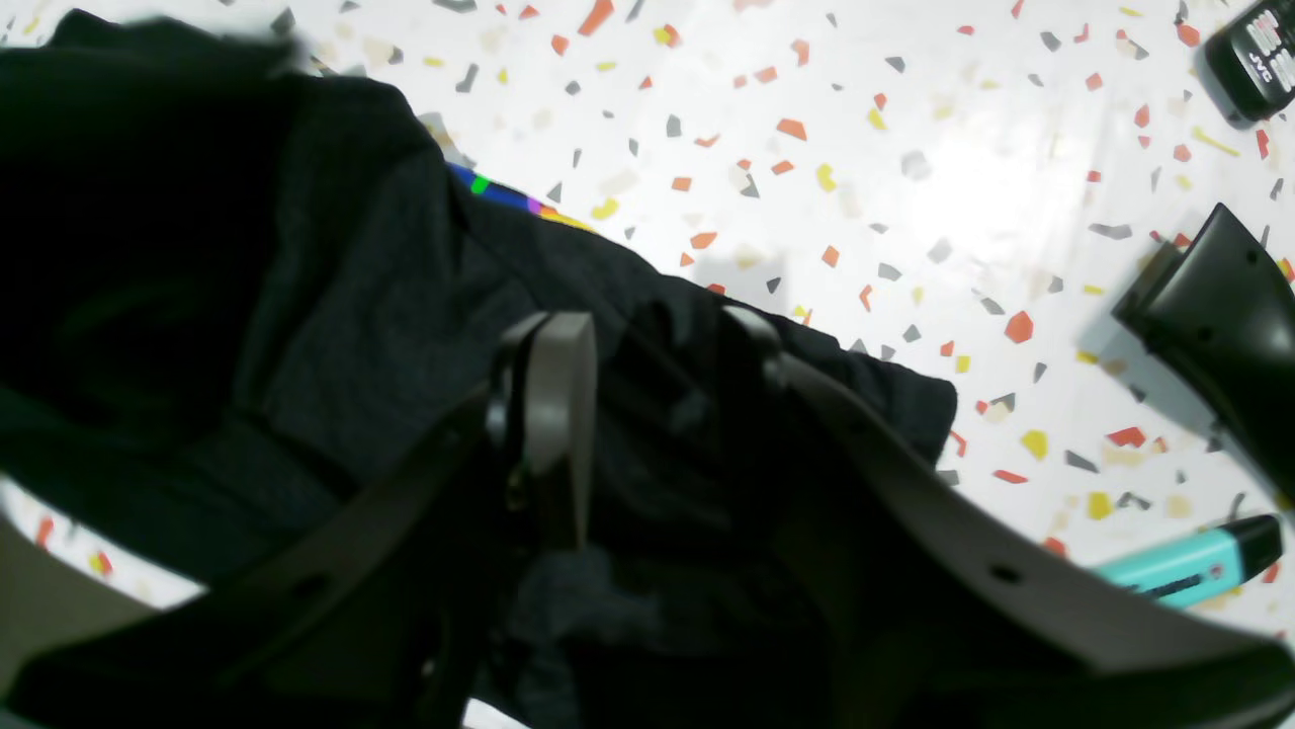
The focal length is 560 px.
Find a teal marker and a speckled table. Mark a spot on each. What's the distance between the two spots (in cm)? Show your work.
Teal marker: pixel (1179, 568), depth: about 24.6 cm
Speckled table: pixel (912, 184), depth: about 25.2 cm
Difference in the image plane: about 21.1 cm
Depth difference = 25.2 - 24.6 = 0.6 cm
Straight-line distance = sqrt(difference in the image plane^2 + depth difference^2) = sqrt(21.1^2 + 0.6^2) = 21.1 cm
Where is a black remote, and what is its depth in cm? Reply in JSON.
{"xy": [1256, 51], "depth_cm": 25.9}
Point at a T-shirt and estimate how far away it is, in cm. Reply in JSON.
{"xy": [386, 305], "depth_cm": 20.1}
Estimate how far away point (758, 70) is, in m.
0.249
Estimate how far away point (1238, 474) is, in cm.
25.9
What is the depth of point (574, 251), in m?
0.235
